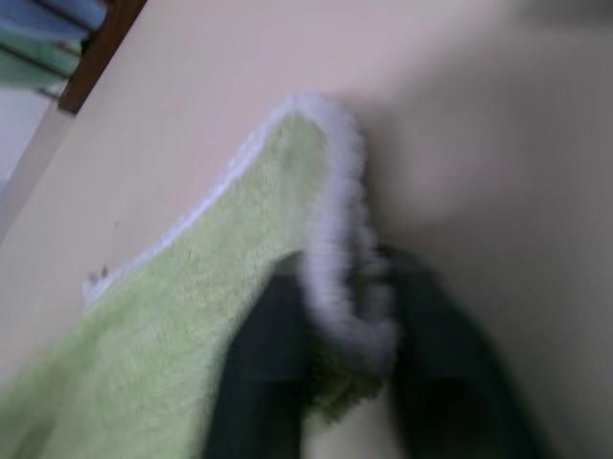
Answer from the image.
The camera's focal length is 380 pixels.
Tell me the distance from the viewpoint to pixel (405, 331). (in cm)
About 6.2 centimetres.
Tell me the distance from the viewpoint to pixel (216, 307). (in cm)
About 13.1 centimetres.
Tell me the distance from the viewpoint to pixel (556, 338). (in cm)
About 7.1 centimetres.
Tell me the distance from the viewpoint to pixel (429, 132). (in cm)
About 9.9 centimetres.
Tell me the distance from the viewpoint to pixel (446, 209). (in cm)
About 9.1 centimetres.
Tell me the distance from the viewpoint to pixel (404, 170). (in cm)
About 10.0 centimetres.
